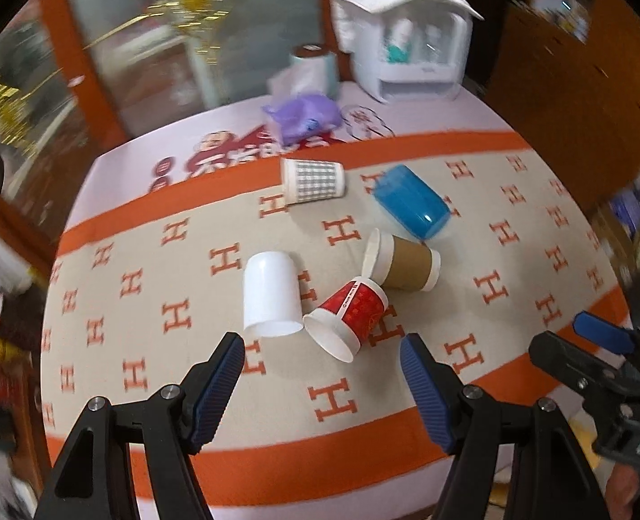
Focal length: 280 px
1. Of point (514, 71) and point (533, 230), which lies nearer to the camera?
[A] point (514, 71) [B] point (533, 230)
B
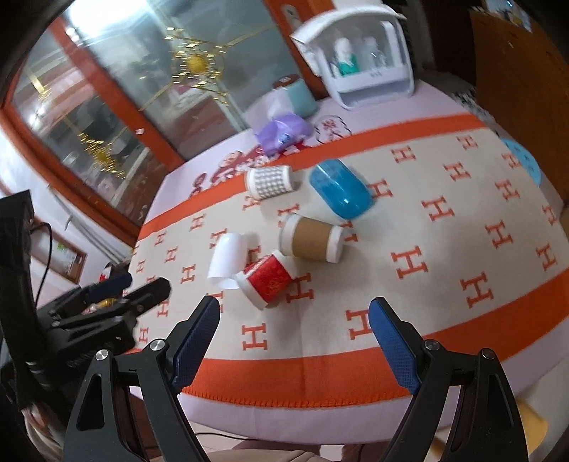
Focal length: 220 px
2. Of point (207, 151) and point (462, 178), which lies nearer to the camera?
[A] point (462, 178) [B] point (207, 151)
A
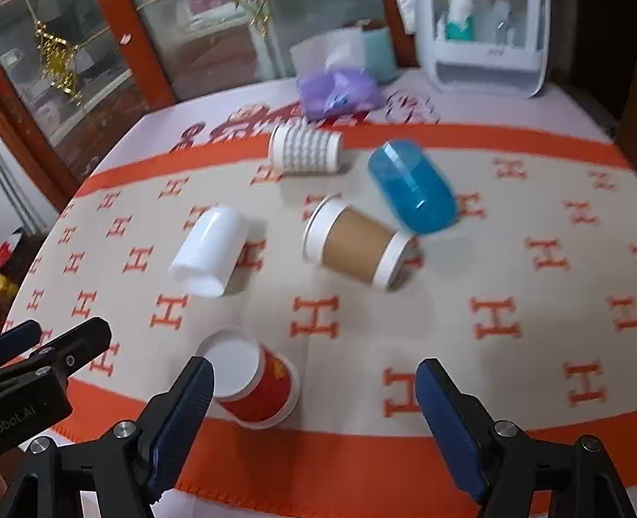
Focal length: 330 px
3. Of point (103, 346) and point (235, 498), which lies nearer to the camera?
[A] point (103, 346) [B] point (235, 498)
A
